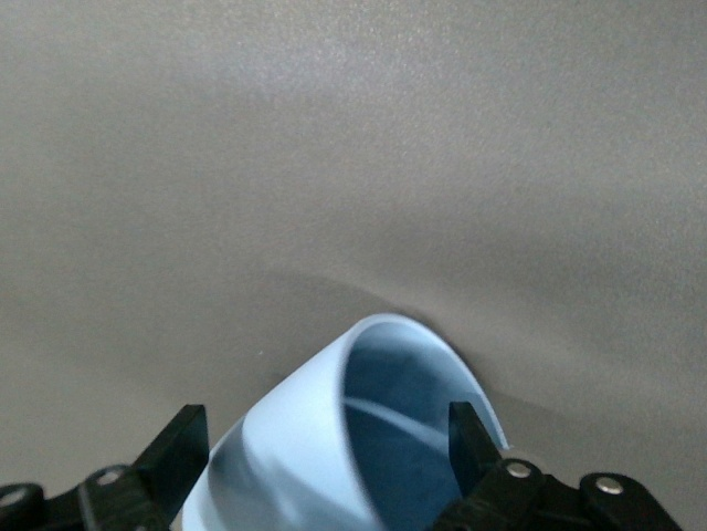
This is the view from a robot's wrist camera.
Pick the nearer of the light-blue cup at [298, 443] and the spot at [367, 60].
light-blue cup at [298, 443]

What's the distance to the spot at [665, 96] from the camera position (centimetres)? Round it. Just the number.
12

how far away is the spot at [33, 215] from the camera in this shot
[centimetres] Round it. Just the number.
19

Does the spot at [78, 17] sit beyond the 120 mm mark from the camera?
yes

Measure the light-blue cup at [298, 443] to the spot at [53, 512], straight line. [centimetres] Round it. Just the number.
6

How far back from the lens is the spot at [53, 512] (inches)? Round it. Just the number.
4

